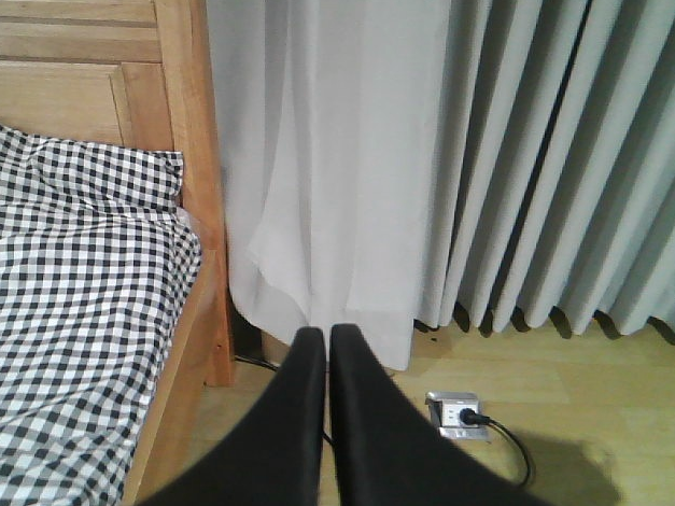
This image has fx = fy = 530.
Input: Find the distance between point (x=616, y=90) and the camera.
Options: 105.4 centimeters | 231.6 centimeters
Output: 105.4 centimeters
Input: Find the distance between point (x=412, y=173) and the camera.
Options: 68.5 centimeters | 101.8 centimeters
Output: 101.8 centimeters
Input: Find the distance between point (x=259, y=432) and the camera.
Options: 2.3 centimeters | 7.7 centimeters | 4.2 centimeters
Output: 7.7 centimeters
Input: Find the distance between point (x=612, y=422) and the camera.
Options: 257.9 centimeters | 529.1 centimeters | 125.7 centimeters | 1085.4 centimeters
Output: 125.7 centimeters
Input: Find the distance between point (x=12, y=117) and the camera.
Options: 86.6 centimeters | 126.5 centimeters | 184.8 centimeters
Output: 86.6 centimeters
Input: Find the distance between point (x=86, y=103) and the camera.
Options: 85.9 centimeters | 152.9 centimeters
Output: 85.9 centimeters
